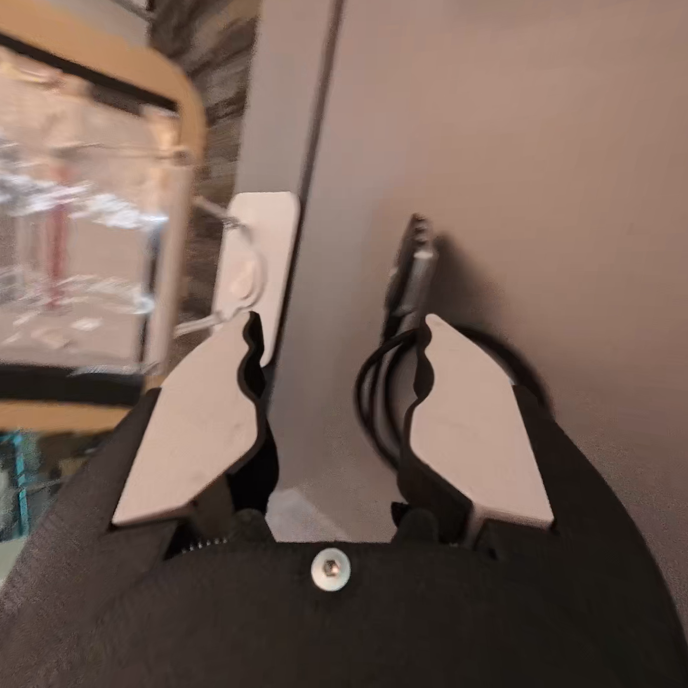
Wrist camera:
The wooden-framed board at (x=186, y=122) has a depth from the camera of 283 millimeters.
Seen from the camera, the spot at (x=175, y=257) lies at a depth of 301 millimeters.
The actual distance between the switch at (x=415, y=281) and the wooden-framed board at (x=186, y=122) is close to 251 millimeters.
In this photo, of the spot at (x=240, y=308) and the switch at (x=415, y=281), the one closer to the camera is the switch at (x=415, y=281).
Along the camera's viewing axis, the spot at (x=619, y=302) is 192 millimeters out.
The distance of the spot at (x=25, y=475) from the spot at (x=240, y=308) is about 3765 millimeters.
